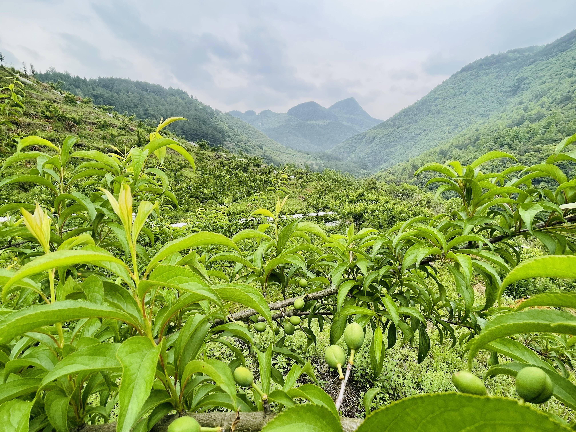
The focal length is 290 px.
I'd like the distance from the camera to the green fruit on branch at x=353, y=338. 29.4cm
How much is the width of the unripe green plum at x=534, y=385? 2.5cm
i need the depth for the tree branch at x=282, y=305 48.1cm
